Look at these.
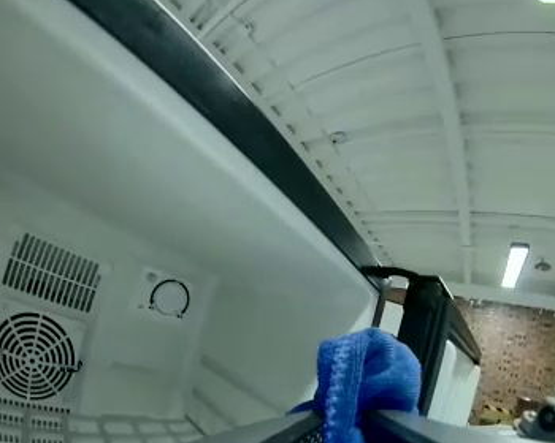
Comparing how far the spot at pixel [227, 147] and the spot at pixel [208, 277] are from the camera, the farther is the spot at pixel [208, 277].
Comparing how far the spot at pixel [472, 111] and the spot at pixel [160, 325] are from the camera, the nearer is the spot at pixel [160, 325].
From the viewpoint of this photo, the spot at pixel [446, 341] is 14 centimetres away.
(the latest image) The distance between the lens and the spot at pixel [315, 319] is 19 centimetres.
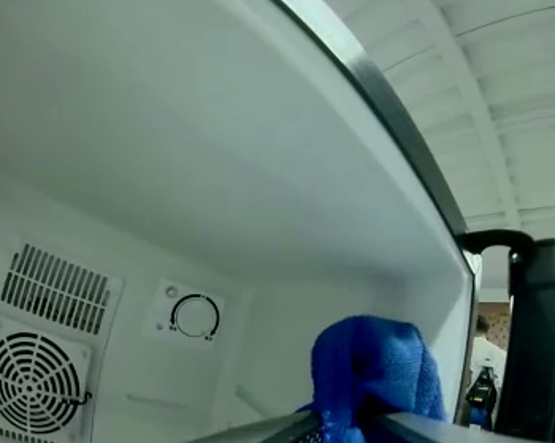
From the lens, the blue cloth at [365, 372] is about 9 centimetres away.
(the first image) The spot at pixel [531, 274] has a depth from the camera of 218 centimetres.
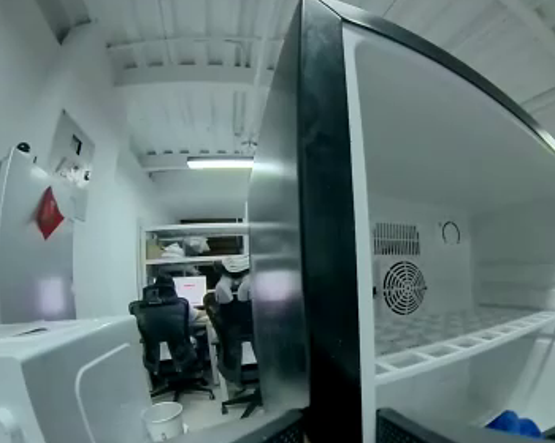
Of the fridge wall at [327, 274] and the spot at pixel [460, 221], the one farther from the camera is the spot at pixel [460, 221].
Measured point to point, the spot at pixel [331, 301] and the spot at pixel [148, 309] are 225 centimetres apart.
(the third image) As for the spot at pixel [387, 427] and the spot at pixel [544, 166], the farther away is the spot at pixel [544, 166].
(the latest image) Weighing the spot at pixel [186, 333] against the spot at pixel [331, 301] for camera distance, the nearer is the spot at pixel [331, 301].
